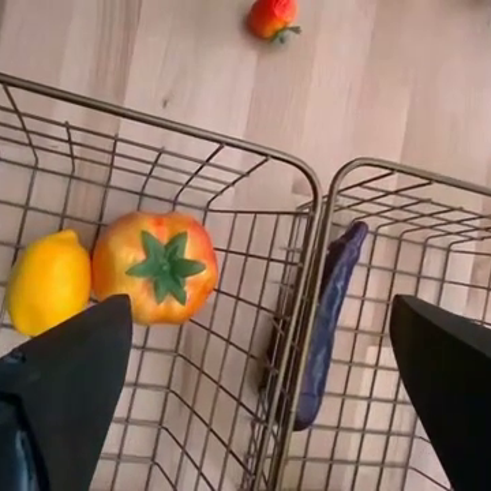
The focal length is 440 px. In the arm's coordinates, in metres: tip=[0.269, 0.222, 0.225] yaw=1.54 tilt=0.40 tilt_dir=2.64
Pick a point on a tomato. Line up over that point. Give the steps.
Tomato: at (156, 261)
Going straight down, the gripper lands at: (189, 272)
Gap right in the picture ≈ -0.021 m
Gap up in the picture ≈ 0.007 m
Picture right, in the arm's axes = (cos(yaw), sin(yaw)) = (cos(1.54), sin(1.54)) = (0.031, 1.000)
Picture up, in the arm's axes = (-sin(yaw), cos(yaw)) = (-1.000, 0.031)
Move = gap right × picture right + gap up × picture up = -0.021 × (0.031, 1.000) + 0.007 × (-1.000, 0.031) = (-0.008, -0.021) m
Goal = tip + move = (0.269, 0.222) + (-0.008, -0.021) = (0.261, 0.201) m
Length of the move = √((-0.008)² + (-0.021)²) = 0.022 m
Lined up before moving (within 0.02 m)? 0.022 ≥ 0.02, so no
